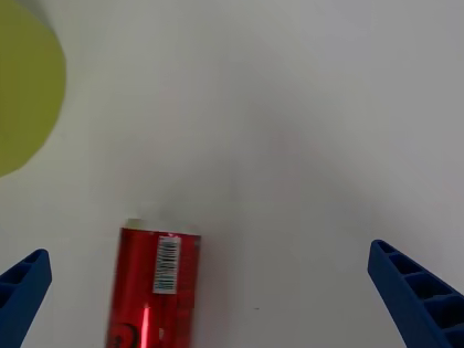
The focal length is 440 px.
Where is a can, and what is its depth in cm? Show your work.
Pixel: (151, 315)
Endpoints: (110, 315), (192, 326)
Size in pixels = √((192 − 110)² + (326 − 315)²) = 83 px
True size ≈ 5.0 cm
Distance = focal length × true size ÷ size in pixels = 440 × 5.0 ÷ 83 = 26.5 cm
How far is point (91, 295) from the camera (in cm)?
31.6
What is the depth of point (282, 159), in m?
0.29
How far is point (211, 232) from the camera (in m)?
0.29
